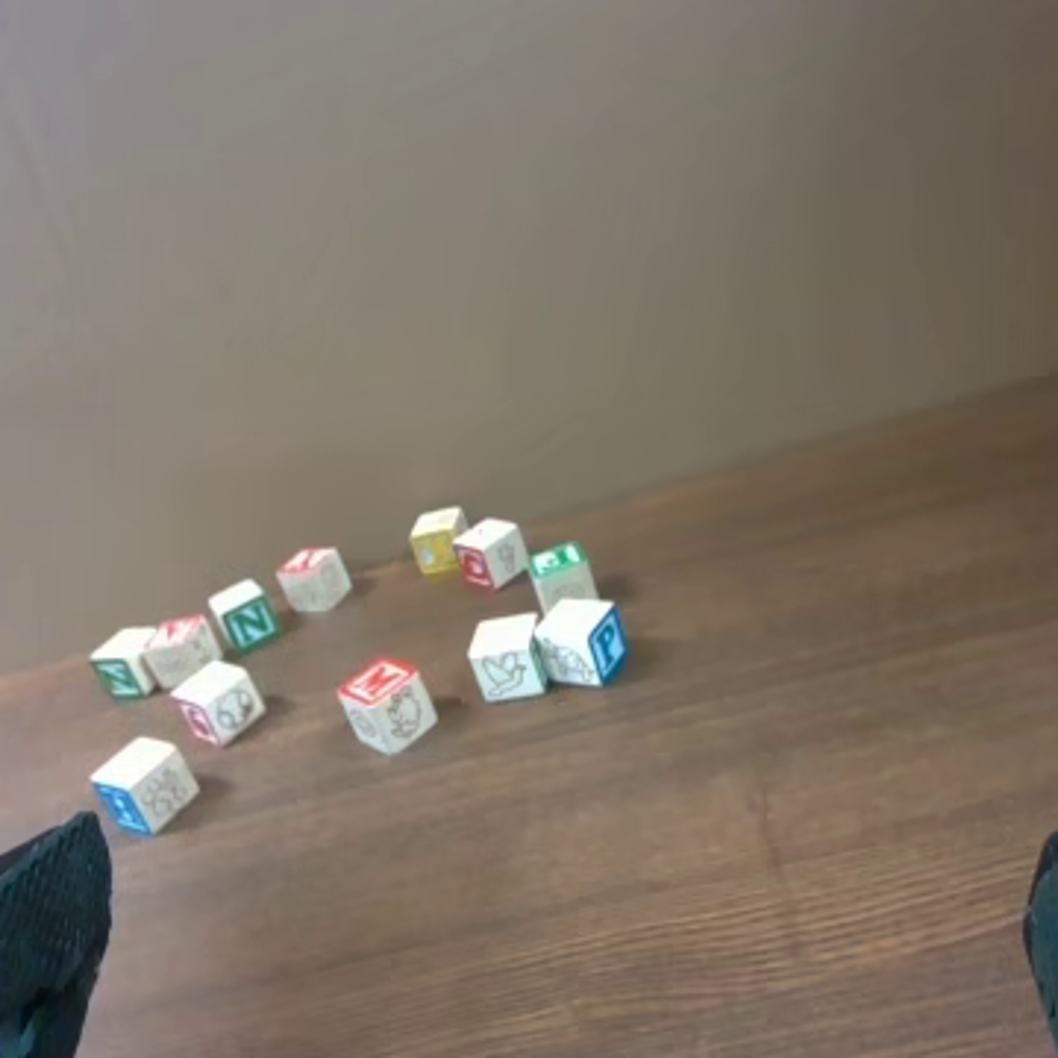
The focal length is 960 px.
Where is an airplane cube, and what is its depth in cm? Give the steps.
Pixel: (145, 783)
Endpoints: (114, 815), (178, 751)
Span in pixels = √((178 − 114)² + (815 − 751)²) = 91 px
Actual span ≈ 4.0 cm
Depth = focal length × actual span ÷ span in pixels = 960 × 4.0 ÷ 91 = 42.2 cm
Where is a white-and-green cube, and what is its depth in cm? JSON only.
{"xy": [562, 571], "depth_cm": 50.1}
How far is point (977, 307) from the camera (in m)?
0.608
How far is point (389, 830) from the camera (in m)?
0.397
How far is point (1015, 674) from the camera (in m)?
0.378
